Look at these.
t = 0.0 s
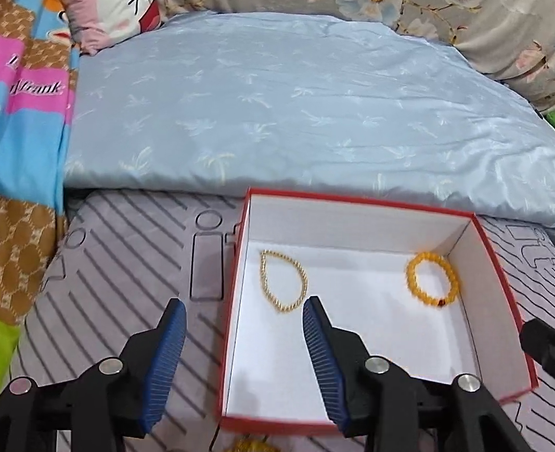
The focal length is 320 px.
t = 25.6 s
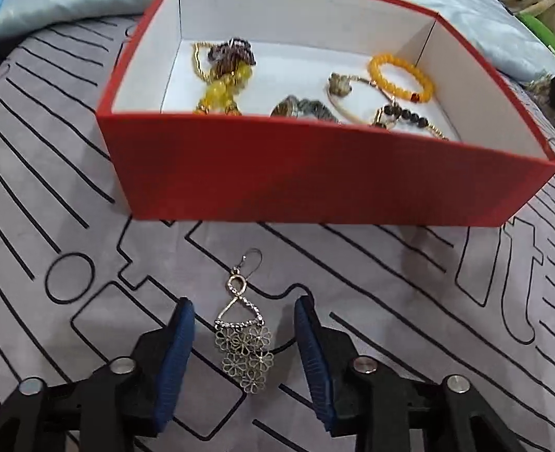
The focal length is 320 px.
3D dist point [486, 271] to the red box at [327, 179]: 12.1 cm.
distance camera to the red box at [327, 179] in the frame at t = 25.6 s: 12.4 cm.
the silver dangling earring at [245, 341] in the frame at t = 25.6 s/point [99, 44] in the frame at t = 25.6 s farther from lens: Point [99, 44] in the frame at t = 25.6 s.
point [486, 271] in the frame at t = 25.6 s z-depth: 16.1 cm.
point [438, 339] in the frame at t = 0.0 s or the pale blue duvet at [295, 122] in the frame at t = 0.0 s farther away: The pale blue duvet at [295, 122] in the frame at t = 0.0 s.
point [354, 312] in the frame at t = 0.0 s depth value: 26.4 cm.
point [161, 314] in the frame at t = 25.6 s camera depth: 12.2 cm.
